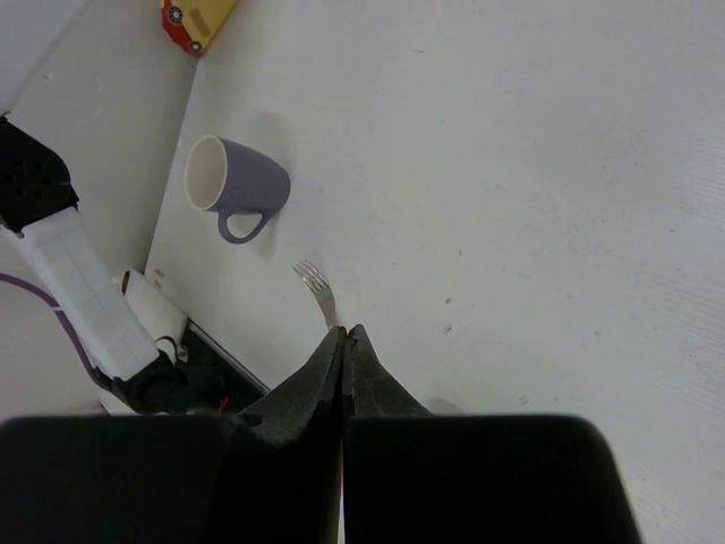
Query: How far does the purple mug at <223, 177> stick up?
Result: 10.3 cm
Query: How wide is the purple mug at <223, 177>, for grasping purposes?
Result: 11.9 cm
